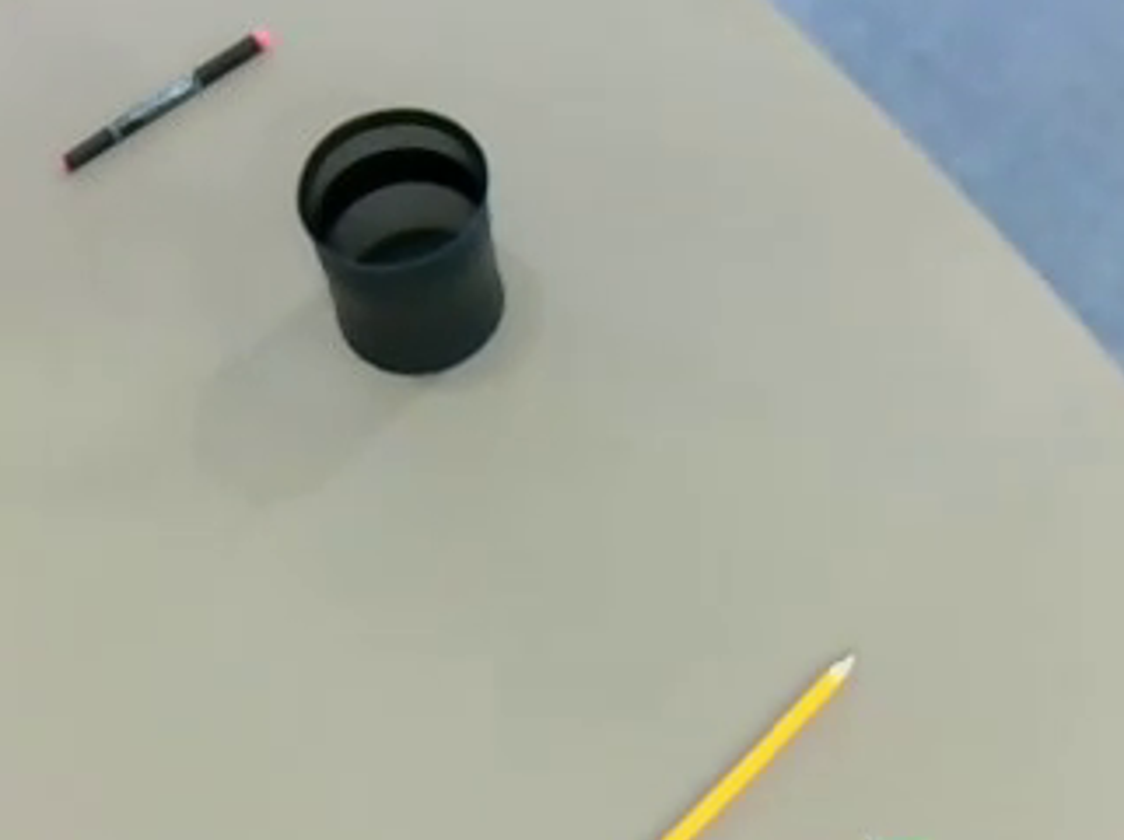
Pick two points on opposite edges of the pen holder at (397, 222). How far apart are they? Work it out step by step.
Physical size ~ 11.9 cm
Edges: (383, 114), (416, 371)
Apparent size = sqrt((416 - 383)**2 + (371 - 114)**2) = 259 px
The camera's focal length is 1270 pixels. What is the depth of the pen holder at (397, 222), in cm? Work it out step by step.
Distance from the camera = focal length * physical size / apparent size = 1270 * 11.9 / 259 = 58.4 cm
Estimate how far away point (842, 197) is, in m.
0.616
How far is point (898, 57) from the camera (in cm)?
179.6
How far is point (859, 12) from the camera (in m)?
1.832
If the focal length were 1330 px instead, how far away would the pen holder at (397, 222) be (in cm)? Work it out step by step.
Distance from the camera = focal length * physical size / apparent size = 1330 * 11.9 / 259 = 61.1 cm
